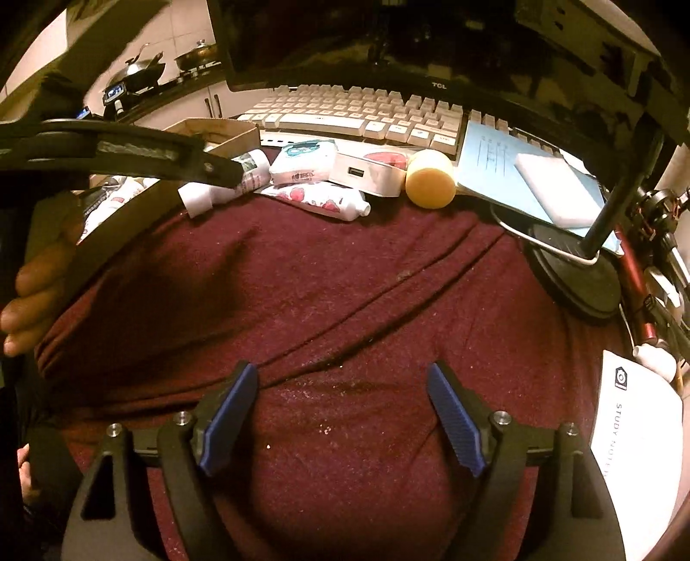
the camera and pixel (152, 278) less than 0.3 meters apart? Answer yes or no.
yes
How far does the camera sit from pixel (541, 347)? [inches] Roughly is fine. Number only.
5
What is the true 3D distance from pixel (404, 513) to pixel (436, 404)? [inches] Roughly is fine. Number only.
2
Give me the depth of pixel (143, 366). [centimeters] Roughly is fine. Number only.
12
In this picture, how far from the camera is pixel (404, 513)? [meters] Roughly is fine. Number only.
0.08
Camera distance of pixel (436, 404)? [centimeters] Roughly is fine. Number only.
10
